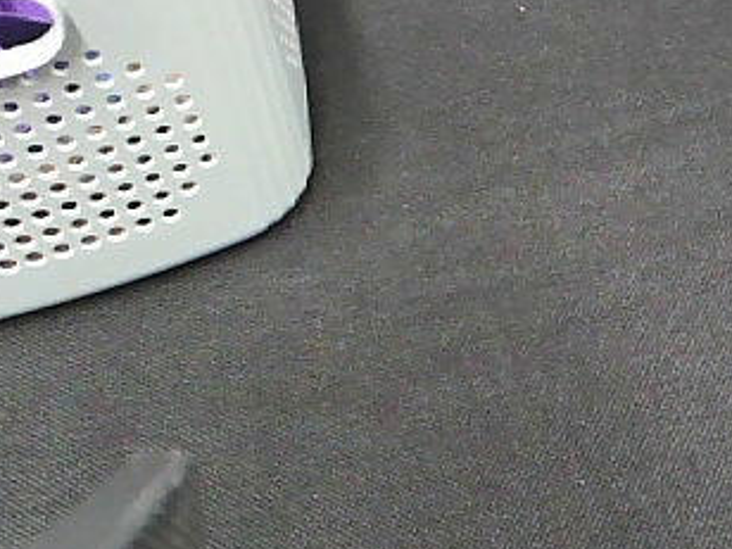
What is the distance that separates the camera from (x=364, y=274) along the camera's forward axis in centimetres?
46.1

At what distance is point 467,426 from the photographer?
411 millimetres

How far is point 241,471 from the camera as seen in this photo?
1.369ft

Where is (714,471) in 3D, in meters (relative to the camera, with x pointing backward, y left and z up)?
(-0.383, -0.115, -0.065)

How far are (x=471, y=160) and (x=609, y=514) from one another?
169 millimetres

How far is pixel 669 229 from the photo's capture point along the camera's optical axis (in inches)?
17.58

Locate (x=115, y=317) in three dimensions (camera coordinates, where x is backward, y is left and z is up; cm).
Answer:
(-47.0, 9.7, -1.6)

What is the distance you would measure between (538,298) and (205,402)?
128 millimetres

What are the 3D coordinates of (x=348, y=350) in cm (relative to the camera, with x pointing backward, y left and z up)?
(-44.0, 0.6, -2.8)

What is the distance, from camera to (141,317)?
468 millimetres

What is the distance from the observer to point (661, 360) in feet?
1.353

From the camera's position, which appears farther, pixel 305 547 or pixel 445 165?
pixel 445 165

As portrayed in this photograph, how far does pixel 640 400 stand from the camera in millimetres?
404

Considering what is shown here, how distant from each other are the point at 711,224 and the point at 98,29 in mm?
235

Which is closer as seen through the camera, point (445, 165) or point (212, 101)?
point (212, 101)

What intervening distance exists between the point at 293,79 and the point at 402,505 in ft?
0.583

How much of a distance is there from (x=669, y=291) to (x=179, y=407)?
18.5cm

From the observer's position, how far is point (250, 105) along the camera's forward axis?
1.408 ft

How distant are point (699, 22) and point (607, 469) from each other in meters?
0.228

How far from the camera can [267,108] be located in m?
0.438
